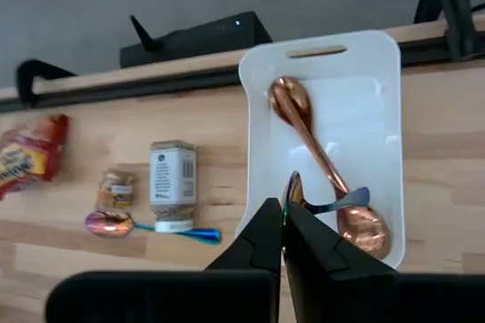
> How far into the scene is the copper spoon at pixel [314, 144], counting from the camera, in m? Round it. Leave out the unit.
0.30
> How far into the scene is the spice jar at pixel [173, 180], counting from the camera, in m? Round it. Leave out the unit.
0.34
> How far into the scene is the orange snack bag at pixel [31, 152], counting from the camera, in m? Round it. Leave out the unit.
0.42
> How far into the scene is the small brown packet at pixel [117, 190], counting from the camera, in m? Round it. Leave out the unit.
0.38
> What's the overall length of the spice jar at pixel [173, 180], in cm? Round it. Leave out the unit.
11
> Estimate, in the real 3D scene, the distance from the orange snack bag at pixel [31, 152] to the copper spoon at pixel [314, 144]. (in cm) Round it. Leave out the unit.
40
